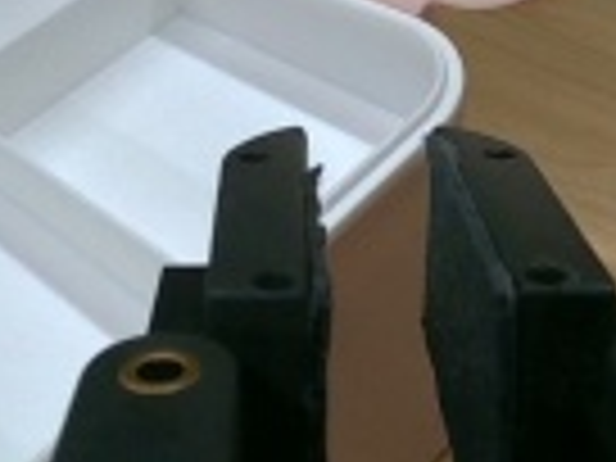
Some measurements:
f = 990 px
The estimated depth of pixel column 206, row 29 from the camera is 0.26 m.
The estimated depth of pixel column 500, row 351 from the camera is 0.08 m.
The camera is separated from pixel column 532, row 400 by 0.08 m.
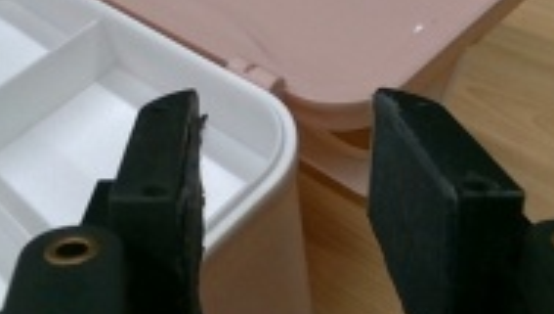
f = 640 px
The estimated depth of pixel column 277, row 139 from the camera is 0.19 m.
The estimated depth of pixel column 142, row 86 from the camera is 0.24 m.
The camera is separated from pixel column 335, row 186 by 0.33 m.
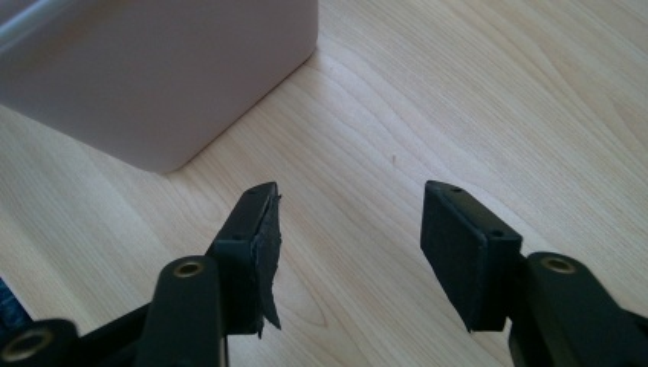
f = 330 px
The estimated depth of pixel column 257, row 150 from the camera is 0.22 m.
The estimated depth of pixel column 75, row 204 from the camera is 0.21 m.
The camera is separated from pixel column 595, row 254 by 0.20 m.
